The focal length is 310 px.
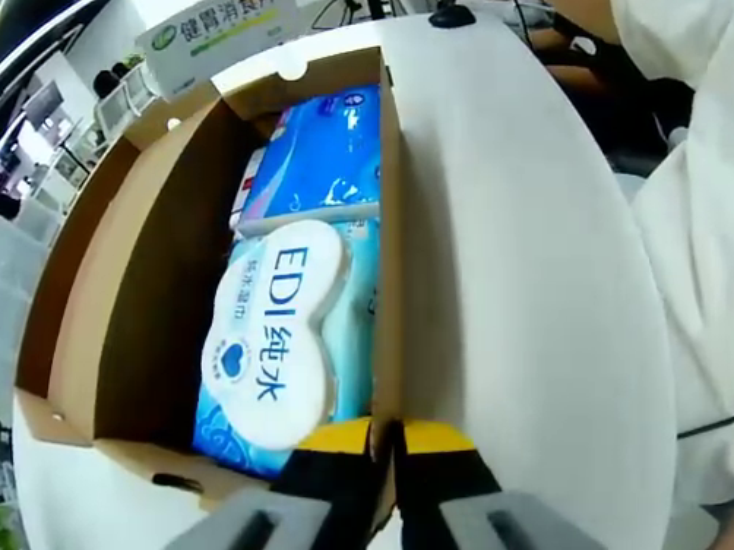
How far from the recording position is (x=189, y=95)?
0.23 metres

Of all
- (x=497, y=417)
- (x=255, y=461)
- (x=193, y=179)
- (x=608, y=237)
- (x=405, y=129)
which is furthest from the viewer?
(x=405, y=129)

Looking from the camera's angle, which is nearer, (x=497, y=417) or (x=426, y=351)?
(x=497, y=417)

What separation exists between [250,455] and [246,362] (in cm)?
4.5

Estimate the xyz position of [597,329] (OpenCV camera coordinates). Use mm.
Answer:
(141, 33, 149)

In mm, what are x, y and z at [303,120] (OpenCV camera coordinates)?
(-50, -120, 215)

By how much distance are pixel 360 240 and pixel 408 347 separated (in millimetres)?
70

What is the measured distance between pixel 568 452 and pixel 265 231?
8.68 inches

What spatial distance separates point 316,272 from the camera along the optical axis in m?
0.14

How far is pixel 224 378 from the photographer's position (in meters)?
0.13

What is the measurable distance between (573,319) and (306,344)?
0.509 ft

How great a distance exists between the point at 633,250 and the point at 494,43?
38.5 cm

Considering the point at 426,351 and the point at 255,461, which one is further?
the point at 426,351

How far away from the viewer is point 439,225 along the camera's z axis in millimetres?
211

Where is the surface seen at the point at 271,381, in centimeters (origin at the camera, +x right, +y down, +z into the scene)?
(-4.1, 4.4, 12.1)

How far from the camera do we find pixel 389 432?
0.09 m

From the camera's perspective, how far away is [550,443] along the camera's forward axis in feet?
0.42

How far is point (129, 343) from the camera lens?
0.453 feet

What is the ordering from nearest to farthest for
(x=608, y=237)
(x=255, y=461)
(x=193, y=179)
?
(x=255, y=461) < (x=608, y=237) < (x=193, y=179)

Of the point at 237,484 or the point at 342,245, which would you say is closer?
the point at 237,484

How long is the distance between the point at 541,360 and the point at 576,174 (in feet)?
0.53

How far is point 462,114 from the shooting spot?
10.47 inches

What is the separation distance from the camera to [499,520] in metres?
0.05
